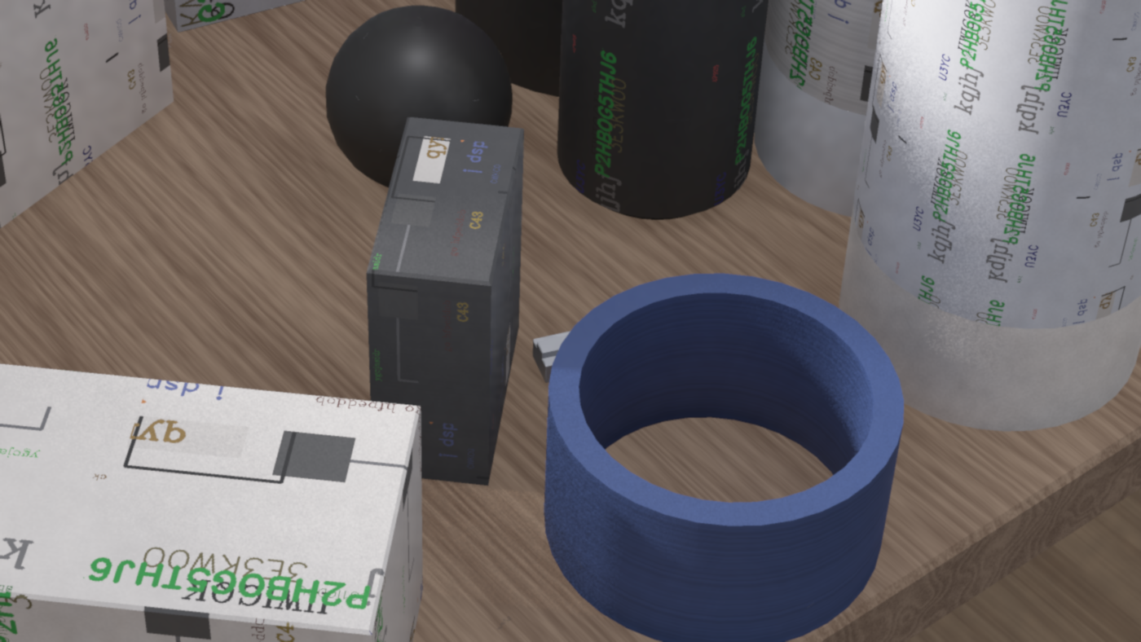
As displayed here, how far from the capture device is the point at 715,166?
74.4 centimetres

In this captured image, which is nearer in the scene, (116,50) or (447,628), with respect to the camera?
(447,628)

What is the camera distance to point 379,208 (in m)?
0.759

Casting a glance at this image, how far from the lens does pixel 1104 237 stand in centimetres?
65.2

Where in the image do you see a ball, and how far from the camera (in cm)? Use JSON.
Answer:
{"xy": [411, 82], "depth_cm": 72.5}

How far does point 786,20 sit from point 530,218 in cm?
9.8

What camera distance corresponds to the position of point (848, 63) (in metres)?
0.726

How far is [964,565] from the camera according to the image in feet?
2.213

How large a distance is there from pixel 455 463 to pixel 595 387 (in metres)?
0.044

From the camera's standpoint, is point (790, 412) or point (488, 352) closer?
point (488, 352)

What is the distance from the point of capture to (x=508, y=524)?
66.8 cm

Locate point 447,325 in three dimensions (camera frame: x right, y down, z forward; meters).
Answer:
(-0.032, 0.001, 0.637)

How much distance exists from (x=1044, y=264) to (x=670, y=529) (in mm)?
128

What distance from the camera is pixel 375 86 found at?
0.727 metres

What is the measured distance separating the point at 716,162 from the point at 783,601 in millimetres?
165

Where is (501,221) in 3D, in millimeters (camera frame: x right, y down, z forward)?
(-18, -26, 642)

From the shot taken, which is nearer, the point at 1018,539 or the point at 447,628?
the point at 447,628

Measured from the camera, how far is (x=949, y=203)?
652 millimetres
